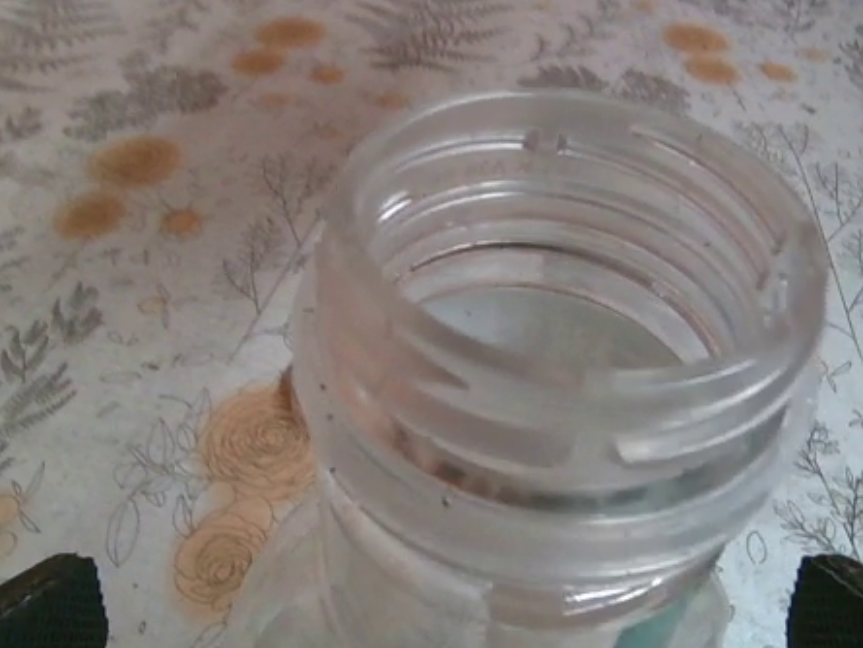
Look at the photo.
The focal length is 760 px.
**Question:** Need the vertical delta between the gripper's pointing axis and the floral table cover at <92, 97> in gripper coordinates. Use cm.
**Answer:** up by 1.1 cm

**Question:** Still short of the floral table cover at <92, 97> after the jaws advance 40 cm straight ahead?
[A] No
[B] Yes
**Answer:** A

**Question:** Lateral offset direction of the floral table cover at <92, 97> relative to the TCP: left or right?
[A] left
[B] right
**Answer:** A

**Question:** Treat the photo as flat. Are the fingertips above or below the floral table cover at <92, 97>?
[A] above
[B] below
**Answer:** B

